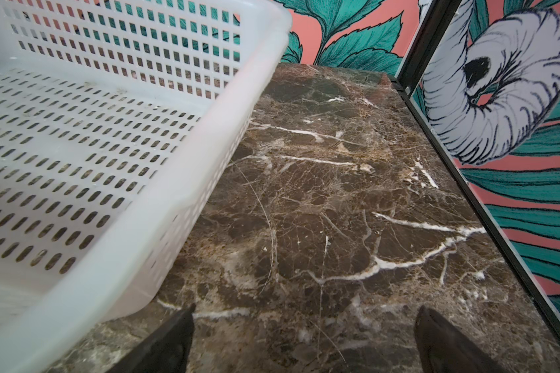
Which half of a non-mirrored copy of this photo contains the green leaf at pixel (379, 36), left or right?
Right.
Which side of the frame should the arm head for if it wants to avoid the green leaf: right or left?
Left.
